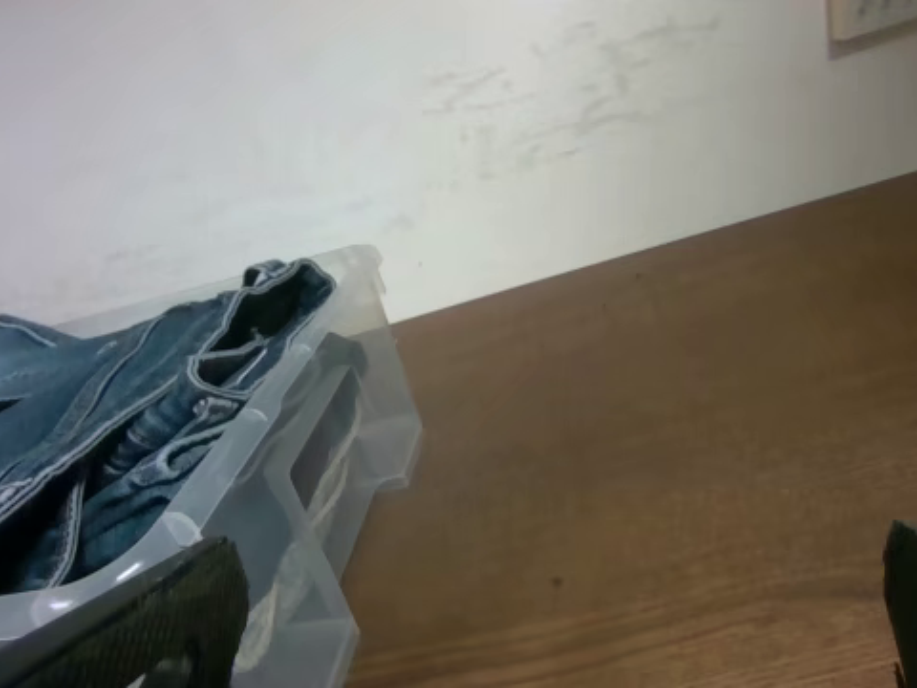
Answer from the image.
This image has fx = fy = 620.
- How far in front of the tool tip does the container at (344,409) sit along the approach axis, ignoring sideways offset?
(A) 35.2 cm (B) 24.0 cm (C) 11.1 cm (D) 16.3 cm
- B
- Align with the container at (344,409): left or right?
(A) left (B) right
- A
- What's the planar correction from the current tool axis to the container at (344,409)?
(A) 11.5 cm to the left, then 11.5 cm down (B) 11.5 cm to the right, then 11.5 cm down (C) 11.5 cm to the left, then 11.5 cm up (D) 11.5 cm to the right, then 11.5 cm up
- A
